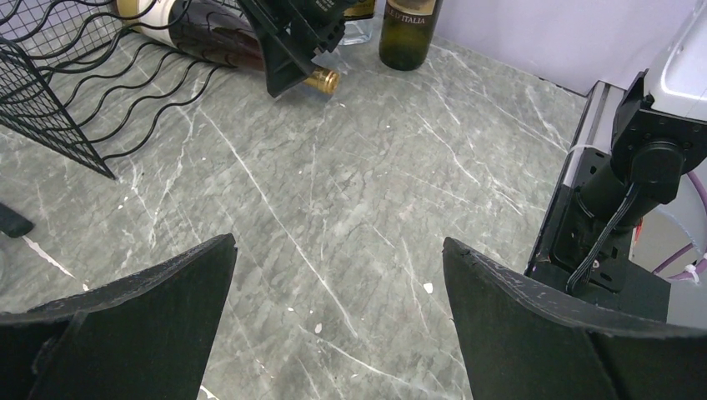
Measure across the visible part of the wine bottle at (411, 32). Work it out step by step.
Physical size ≈ 7.0 cm
Edges: (383, 27), (432, 37)
Apparent size = √((432 - 383)² + (37 - 27)²) = 50 px
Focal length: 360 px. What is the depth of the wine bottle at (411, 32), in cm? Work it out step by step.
Depth = focal length × physical size / apparent size = 360 × 7.0 / 50 = 50.4 cm
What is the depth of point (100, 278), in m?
0.304
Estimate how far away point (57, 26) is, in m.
0.510
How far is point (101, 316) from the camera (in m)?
0.071
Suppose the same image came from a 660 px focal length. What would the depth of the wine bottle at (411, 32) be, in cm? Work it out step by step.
Depth = focal length × physical size / apparent size = 660 × 7.0 / 50 = 92.4 cm
